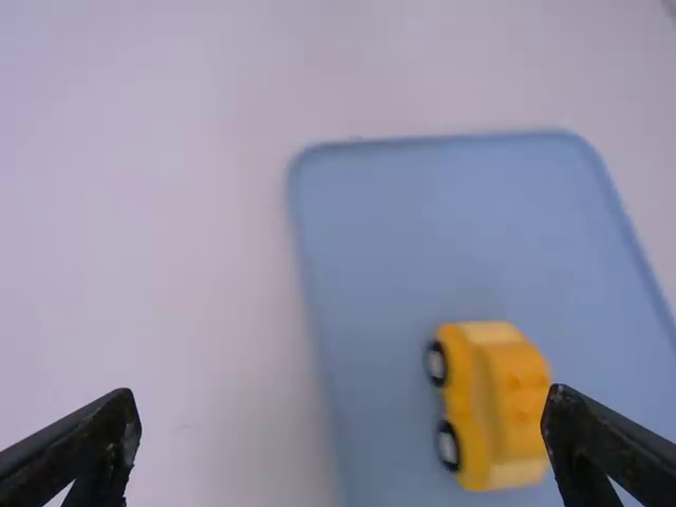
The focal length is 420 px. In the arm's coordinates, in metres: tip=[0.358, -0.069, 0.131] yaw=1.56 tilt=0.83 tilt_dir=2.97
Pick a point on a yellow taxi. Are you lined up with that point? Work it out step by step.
Yellow taxi: pixel (494, 407)
Going straight down, the gripper lands at: (295, 413)
Error right in the picture ≈ 0.101 m
Error up in the picture ≈ 0.002 m
Picture right, in the arm's axes = (cos(yaw), sin(yaw)) = (cos(1.56), sin(1.56)) = (0.011, 1.000)
Picture up, in the arm's axes = (-sin(yaw), cos(yaw)) = (-1.000, 0.011)
Move = error right × picture right + error up × picture up = 0.101 × (0.011, 1.000) + 0.002 × (-1.000, 0.011) = (-0.001, 0.101) m
Goal = tip + move = (0.358, -0.069) + (-0.001, 0.101) = (0.357, 0.032) m
Distance to move = √((-0.001)² + 0.101²) = 0.101 m
Lined up (within 0.02 m)? 0.101 ≥ 0.02, so no
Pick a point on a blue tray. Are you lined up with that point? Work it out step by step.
Blue tray: pixel (406, 239)
Going straight down, the gripper lands at: (295, 413)
Error right in the picture ≈ 0.076 m
Error up in the picture ≈ 0.117 m
Picture right, in the arm's axes = (cos(yaw), sin(yaw)) = (cos(1.56), sin(1.56)) = (0.011, 1.000)
Picture up, in the arm's axes = (-sin(yaw), cos(yaw)) = (-1.000, 0.011)
Move = error right × picture right + error up × picture up = 0.076 × (0.011, 1.000) + 0.117 × (-1.000, 0.011) = (-0.116, 0.077) m
Goal = tip + move = (0.358, -0.069) + (-0.116, 0.077) = (0.242, 0.008) m
Distance to move = √((-0.116)² + 0.077²) = 0.139 m
Lined up (within 0.02 m)? 0.139 ≥ 0.02, so no
